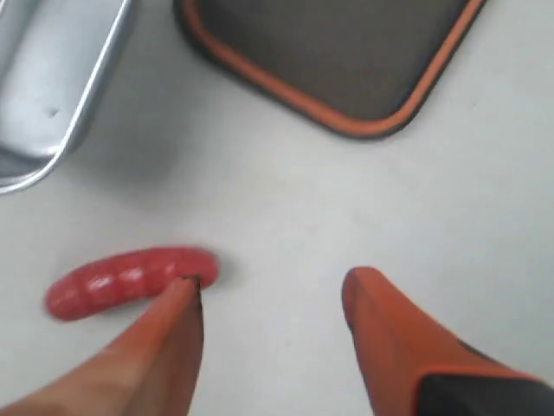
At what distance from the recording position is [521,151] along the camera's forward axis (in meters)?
0.274

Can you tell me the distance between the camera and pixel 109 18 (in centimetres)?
23.1

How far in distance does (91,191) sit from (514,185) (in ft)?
0.853

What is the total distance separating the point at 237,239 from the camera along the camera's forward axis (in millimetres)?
259

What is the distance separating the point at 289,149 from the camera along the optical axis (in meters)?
0.257

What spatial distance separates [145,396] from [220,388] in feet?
0.714

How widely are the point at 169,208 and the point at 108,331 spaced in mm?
83

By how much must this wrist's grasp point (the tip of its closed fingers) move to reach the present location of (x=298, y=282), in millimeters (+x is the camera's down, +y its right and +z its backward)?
(24, 12, -146)

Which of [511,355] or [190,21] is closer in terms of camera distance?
[190,21]

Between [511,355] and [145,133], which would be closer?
[145,133]

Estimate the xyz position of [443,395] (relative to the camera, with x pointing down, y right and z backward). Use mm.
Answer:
(30, 24, -63)

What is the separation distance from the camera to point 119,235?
0.825 feet

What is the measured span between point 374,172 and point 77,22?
0.188 meters

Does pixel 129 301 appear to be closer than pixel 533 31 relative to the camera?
Yes

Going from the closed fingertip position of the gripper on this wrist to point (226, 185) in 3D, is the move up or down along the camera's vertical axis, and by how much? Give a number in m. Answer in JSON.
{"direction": "up", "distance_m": 0.037}

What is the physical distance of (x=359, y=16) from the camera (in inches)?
10.03

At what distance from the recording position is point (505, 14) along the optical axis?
0.266 metres

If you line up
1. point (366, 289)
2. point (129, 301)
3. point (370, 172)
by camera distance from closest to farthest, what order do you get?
point (366, 289) < point (129, 301) < point (370, 172)

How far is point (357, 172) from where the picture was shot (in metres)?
0.263

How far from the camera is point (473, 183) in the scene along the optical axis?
27.2cm

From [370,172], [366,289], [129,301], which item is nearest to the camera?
[366,289]

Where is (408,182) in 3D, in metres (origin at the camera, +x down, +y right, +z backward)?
(-0.005, 0.083, -0.267)

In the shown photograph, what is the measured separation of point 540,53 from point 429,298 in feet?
0.557

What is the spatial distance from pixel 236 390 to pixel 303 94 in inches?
7.44

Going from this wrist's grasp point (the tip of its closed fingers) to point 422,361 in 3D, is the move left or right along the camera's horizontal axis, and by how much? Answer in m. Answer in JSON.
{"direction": "right", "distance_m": 0.023}

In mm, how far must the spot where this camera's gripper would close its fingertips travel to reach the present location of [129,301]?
144

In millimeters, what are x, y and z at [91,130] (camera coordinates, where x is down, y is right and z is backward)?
(-33, -104, -242)
